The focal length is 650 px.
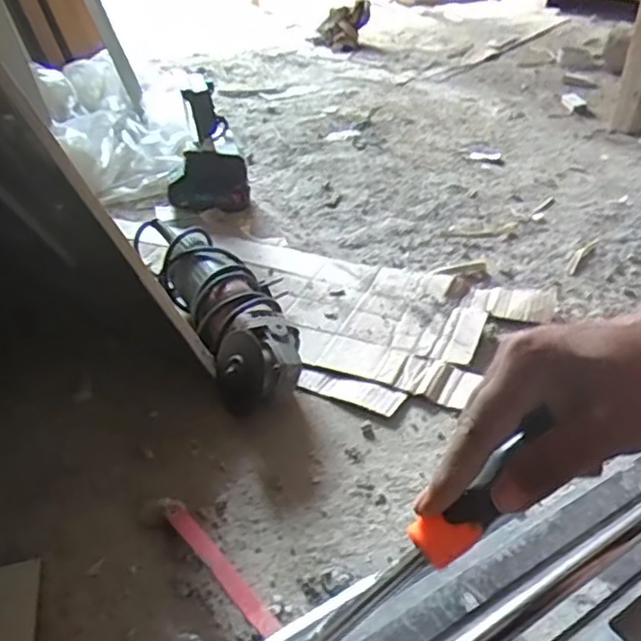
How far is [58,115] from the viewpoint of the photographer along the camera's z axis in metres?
1.381

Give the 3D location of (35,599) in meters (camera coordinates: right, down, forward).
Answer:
(-0.194, 0.190, 0.443)

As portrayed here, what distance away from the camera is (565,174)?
3.629 feet

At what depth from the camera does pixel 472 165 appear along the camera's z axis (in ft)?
3.742

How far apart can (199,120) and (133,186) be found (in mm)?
231

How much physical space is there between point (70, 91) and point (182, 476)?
1.157 metres

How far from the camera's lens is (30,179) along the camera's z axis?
0.997m

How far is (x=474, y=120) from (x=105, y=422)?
1065 mm

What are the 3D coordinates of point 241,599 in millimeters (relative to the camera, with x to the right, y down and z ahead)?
(-52, 184, 428)

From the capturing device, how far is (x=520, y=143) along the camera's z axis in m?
1.262

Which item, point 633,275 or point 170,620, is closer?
point 170,620

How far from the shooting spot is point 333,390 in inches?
24.83

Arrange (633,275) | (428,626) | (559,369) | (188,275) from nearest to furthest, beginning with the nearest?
(559,369), (428,626), (188,275), (633,275)

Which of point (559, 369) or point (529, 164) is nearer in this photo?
point (559, 369)

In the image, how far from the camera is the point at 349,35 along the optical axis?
1950 mm

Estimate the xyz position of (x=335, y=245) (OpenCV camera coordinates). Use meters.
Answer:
(0.021, -0.103, 0.891)

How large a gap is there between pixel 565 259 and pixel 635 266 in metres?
0.084

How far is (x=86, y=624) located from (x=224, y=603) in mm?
91

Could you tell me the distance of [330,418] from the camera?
0.603 metres

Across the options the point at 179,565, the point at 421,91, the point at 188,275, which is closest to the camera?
the point at 179,565

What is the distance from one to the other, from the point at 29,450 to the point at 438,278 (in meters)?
0.476

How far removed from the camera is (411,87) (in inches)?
62.68

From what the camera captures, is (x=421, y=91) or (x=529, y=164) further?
(x=421, y=91)
